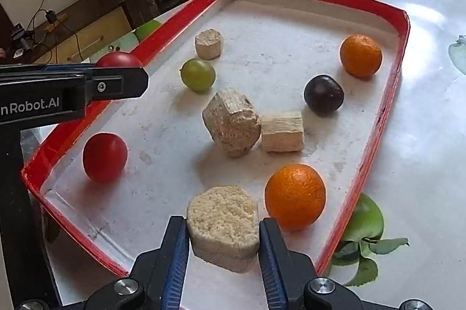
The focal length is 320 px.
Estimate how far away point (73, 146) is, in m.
0.236
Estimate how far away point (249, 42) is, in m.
0.287
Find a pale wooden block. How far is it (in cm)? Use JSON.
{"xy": [223, 228], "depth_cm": 11.7}
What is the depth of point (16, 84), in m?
0.095
